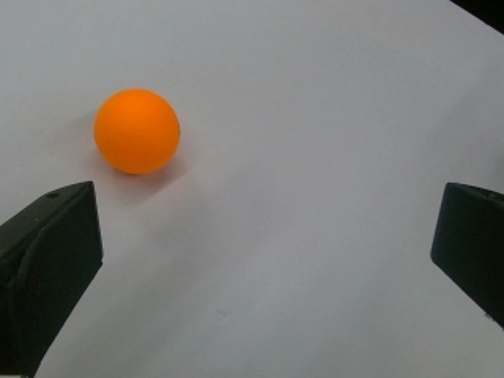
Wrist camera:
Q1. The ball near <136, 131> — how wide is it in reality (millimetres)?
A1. I'd estimate 39 millimetres.

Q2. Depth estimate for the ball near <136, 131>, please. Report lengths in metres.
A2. Looks like 0.153 metres.

